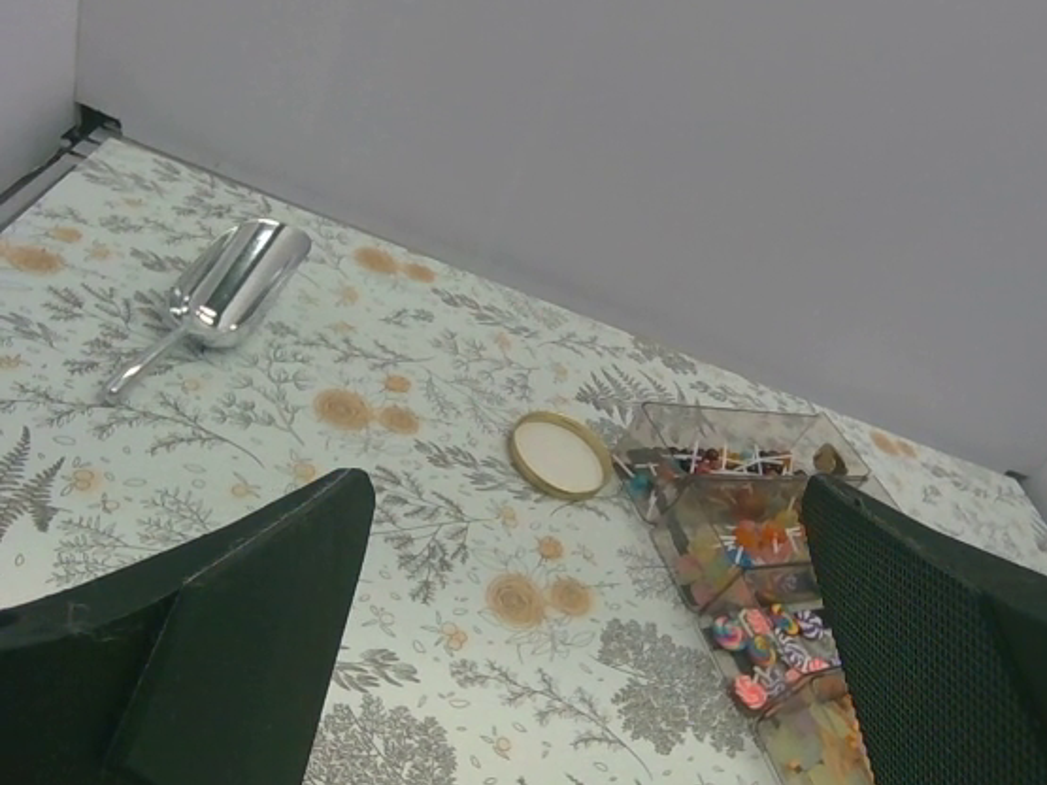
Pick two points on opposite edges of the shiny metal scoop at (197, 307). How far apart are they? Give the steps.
True span ≈ 5.8 cm
Edges: (176, 285), (234, 344)
Span in pixels = sqrt((234 - 176)^2 + (344 - 285)^2) = 83 px
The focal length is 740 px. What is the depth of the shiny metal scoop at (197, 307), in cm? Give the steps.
Distance from the camera = focal length * true span / span in pixels = 740 * 5.8 / 83 = 51.7 cm
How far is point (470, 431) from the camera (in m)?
0.563
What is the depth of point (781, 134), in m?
0.689
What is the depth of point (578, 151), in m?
0.688
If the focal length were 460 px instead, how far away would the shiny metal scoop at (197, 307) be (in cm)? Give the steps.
Distance from the camera = focal length * true span / span in pixels = 460 * 5.8 / 83 = 32.1 cm
